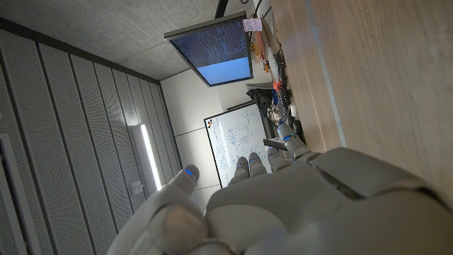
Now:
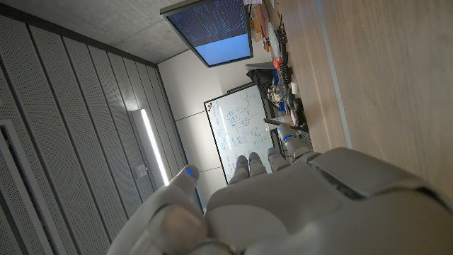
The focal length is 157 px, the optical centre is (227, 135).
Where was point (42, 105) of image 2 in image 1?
[41, 120]
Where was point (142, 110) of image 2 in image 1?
[142, 126]
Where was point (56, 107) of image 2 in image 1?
[55, 121]
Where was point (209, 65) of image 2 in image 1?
[210, 84]
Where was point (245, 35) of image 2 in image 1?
[246, 57]
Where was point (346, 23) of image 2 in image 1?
[345, 60]
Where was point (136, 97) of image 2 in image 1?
[137, 112]
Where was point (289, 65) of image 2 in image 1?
[288, 88]
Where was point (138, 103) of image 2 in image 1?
[138, 119]
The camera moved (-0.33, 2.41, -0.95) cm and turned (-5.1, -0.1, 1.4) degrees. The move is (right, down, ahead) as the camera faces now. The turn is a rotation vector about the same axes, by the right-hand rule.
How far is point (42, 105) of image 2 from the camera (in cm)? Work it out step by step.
Match in image 1: (41, 120)
Lens distortion: small
Without the rotation = (41, 120) rotated by (5.1, 0.1, -1.4) degrees = (39, 110)
Shift in y = 110 - 105 = 5 px, too small to triangulate
Depth ≈ 107.7 cm
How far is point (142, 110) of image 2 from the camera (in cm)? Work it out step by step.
Match in image 1: (142, 126)
Lens distortion: small
Without the rotation = (142, 126) rotated by (5.1, 0.1, -1.4) degrees = (141, 114)
Shift in y = 114 - 110 = 4 px, too small to triangulate
Depth ≈ 181.4 cm
